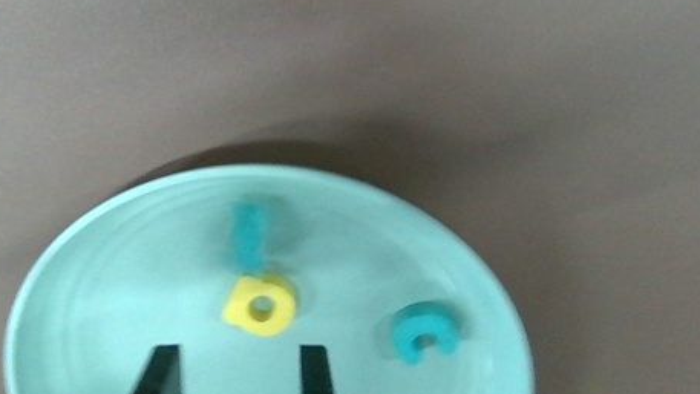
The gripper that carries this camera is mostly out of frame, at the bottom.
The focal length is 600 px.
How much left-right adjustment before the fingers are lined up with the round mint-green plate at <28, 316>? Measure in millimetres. left 82 mm
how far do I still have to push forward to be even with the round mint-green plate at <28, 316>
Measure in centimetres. about 6 cm
